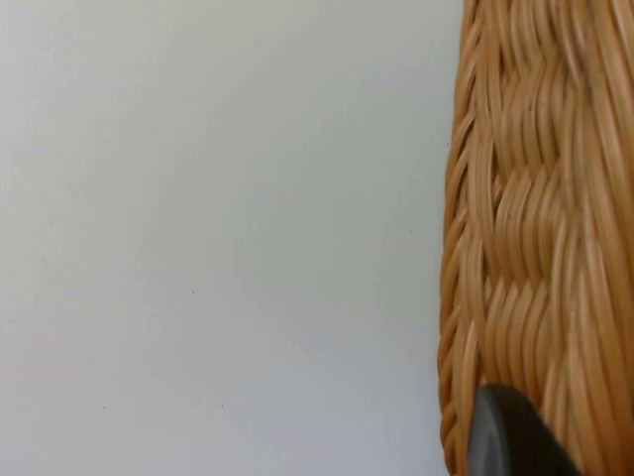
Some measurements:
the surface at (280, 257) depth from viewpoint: 0.281 metres
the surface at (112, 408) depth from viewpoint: 0.253 metres
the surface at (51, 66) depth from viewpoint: 0.251 metres
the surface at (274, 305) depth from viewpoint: 0.279 metres
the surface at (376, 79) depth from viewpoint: 0.302 metres
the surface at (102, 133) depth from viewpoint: 0.257 metres
